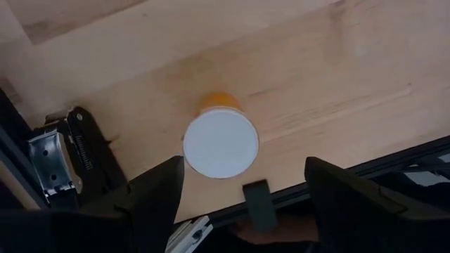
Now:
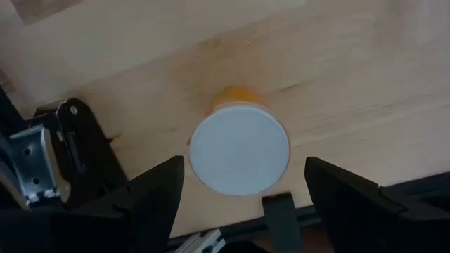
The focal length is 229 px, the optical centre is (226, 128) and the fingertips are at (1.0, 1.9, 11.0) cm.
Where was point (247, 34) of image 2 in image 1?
[225, 50]
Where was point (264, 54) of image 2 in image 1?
[239, 66]
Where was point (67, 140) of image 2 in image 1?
[76, 143]
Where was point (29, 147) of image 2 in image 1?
[46, 149]
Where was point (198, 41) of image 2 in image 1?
[184, 56]
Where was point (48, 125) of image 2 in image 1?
[61, 130]
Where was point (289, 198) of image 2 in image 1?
[264, 184]
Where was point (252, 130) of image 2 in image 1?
[230, 127]
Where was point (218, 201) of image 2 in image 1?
[205, 190]
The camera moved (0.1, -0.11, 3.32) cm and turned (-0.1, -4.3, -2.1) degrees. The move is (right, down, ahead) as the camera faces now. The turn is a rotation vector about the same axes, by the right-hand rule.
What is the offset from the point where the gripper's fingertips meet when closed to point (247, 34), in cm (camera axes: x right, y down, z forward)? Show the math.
Same point in image 1: (225, 50)
Lens distortion: small
Without the rotation = (225, 50) rotated by (0.1, 4.3, 2.1) degrees = (245, 50)
Shift in y = 50 - 34 = 16 px
Pixels from centre = 50 - 128 = -78 px
Depth = (focal length * move down - pixels from centre * move ahead) / shift = (229 * (-0.11) - (-78) * 3.32) / 16 = (-25.19 - (-258.96)) / 16 = 233.77 / 16 = 14.6 cm
Right of the camera = (x - centre x) * depth / focal length = (247 - 226) * 14.6 / 229 = 1.3 cm
Down from the camera = (y - centre y) * depth / focal length = (34 - 128) * 14.6 / 229 = -6.0 cm
Offset = (right, down, depth) - fingertips = (1.3, -6.0, 14.6) - (1.0, 1.9, 11.0) = (0.3, -7.9, 3.6) cm
Is that point where the fingertips would close? no
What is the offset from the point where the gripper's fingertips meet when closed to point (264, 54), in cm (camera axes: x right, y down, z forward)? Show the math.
Same point in image 1: (239, 66)
Lens distortion: small
Without the rotation = (239, 66) rotated by (0.1, 4.3, 2.1) degrees = (259, 66)
Shift in y = 66 - 54 = 12 px
Pixels from centre = 66 - 128 = -62 px
Depth = (focal length * move down - pixels from centre * move ahead) / shift = (229 * (-0.11) - (-62) * 3.32) / 12 = (-25.19 - (-205.84)) / 12 = 180.65 / 12 = 15.1 cm
Right of the camera = (x - centre x) * depth / focal length = (264 - 226) * 15.1 / 229 = 2.5 cm
Down from the camera = (y - centre y) * depth / focal length = (54 - 128) * 15.1 / 229 = -4.9 cm
Offset = (right, down, depth) - fingertips = (2.5, -4.9, 15.1) - (1.0, 1.9, 11.0) = (1.5, -6.8, 4.1) cm
Is that point where the fingertips would close? no
